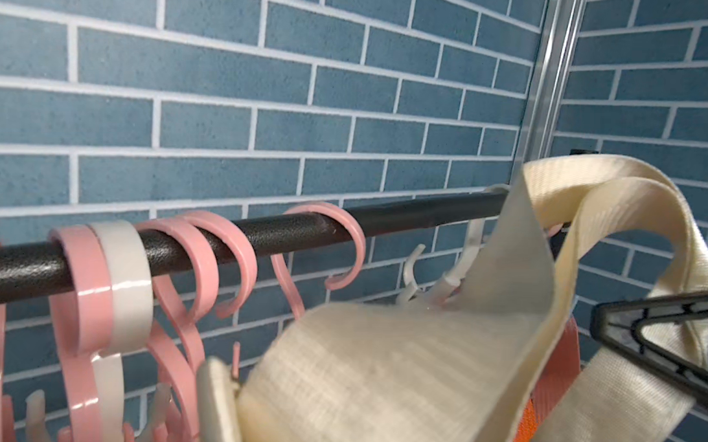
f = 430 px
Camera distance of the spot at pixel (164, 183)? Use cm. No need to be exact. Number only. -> 33
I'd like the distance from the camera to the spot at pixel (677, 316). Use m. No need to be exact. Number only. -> 0.22
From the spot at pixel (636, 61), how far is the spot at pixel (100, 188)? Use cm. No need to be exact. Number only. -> 67
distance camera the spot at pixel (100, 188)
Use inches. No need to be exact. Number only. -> 11
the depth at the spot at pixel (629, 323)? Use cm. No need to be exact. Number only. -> 22
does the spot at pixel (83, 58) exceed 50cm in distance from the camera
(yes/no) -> no
